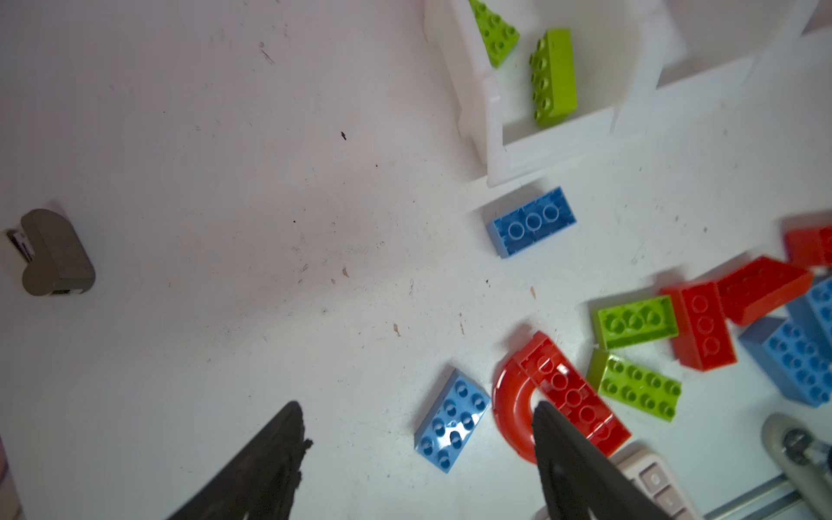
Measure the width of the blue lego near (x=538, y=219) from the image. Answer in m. 0.03
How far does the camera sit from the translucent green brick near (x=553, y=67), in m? 0.24
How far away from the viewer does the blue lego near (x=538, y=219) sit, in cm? 24
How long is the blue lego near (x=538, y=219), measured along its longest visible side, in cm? 7
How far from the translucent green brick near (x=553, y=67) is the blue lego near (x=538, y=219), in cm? 11
